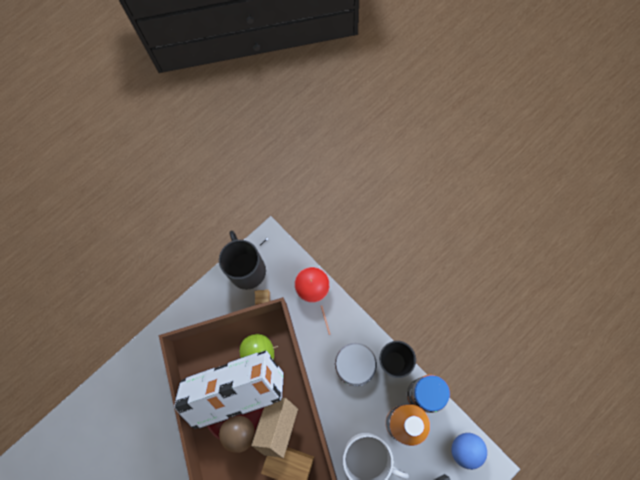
Depth-wise, which is further back, the bottle or the mug seen at (242, 263)?
a) the bottle
b) the mug
b
So how far away from us is the box seen at (275, 428) in this picture?
a) 0.44 meters
b) 1.02 meters
c) 0.67 meters
b
Can the hand, opened 0.2 meters, get around the mug seen at (242, 263)?
a) No
b) Yes
b
